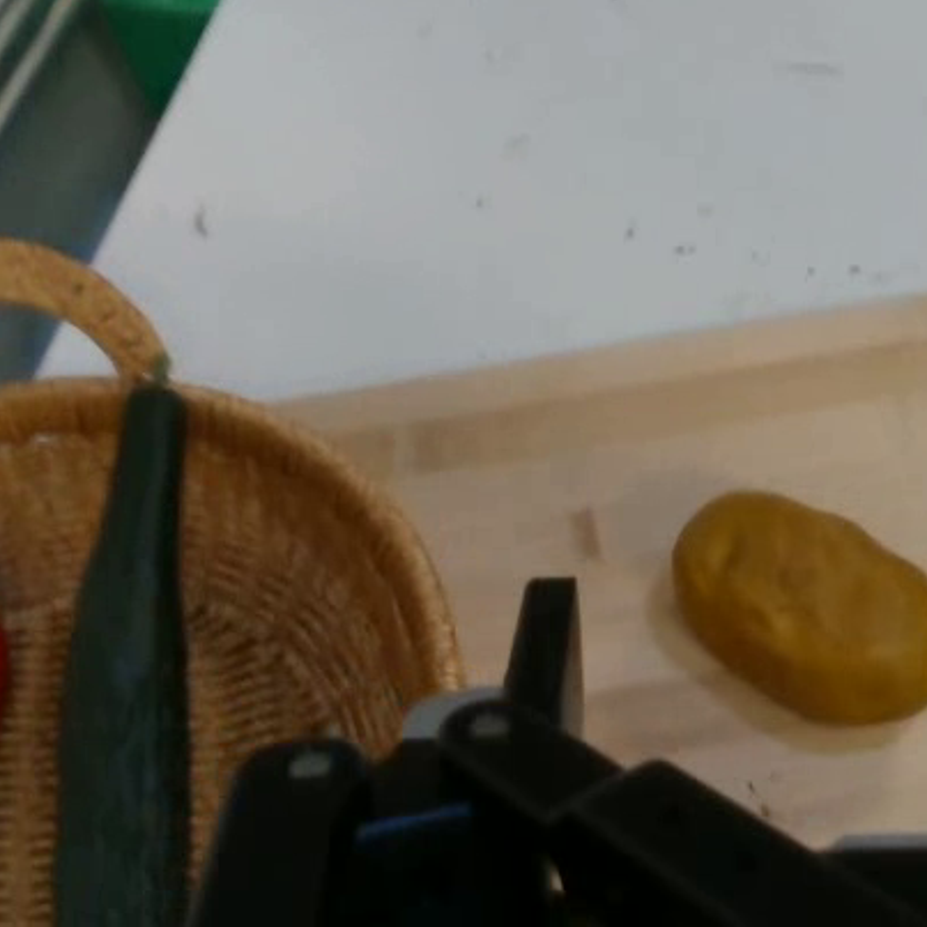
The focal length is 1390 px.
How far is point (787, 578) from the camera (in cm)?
42.7
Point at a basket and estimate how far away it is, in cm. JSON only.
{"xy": [318, 626], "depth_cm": 47.2}
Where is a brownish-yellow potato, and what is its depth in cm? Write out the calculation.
Position in the image: (831, 622)
Edges: (760, 686), (866, 532)
Size in pixels = √((866 - 760)² + (686 - 532)²) = 187 px
Actual size ≈ 5.8 cm
Distance from the camera = focal length × actual size / size in pixels = 1390 × 5.8 / 187 = 43.1 cm
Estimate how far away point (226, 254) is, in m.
0.604
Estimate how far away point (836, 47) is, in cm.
66.3
